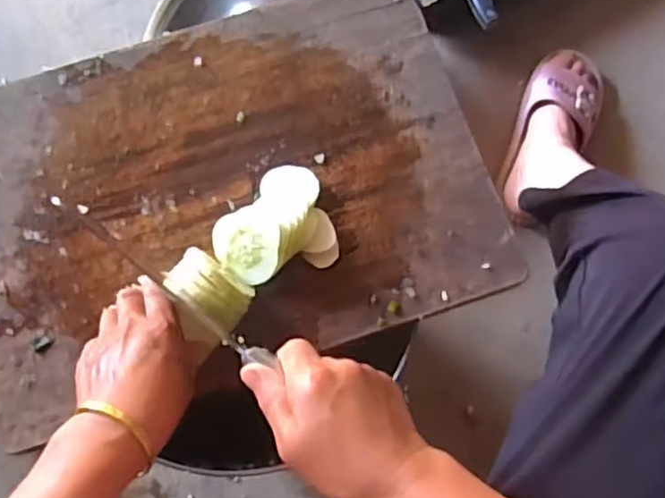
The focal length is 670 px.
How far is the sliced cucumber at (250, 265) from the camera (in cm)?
52.6
